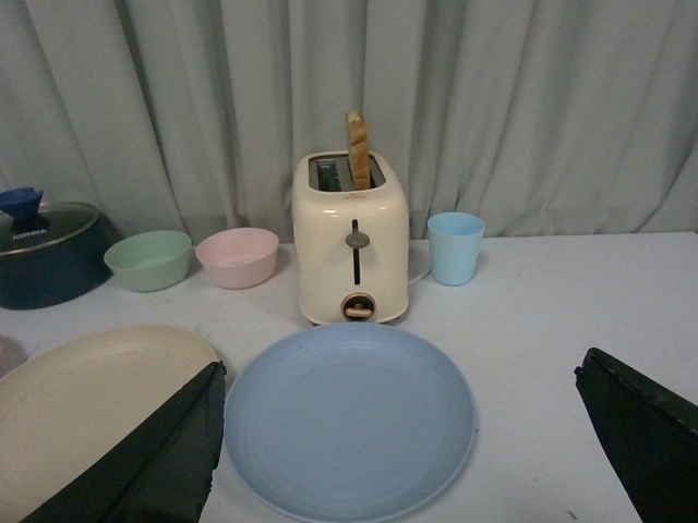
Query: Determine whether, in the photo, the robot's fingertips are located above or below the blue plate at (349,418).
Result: Above
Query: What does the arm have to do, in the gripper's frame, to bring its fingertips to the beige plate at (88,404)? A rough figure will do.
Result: 27 cm to the left, 26 cm down, 23 cm forward
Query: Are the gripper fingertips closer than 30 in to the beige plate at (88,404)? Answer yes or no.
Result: Yes
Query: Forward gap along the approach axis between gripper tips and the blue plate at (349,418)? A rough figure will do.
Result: ~20 cm
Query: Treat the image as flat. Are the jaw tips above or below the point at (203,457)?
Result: Above
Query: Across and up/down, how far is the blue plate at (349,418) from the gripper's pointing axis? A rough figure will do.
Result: 1 cm to the left, 26 cm down
